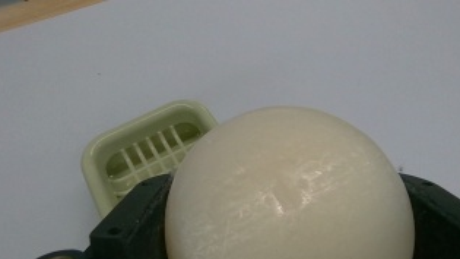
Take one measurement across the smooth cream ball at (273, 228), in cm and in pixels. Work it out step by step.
Actual span ≈ 6.2 cm
Edges: (165, 228), (412, 228)
Span in the image = 412 − 165 = 247 px
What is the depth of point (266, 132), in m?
0.082
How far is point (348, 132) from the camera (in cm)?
8.5
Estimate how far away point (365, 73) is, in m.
0.263
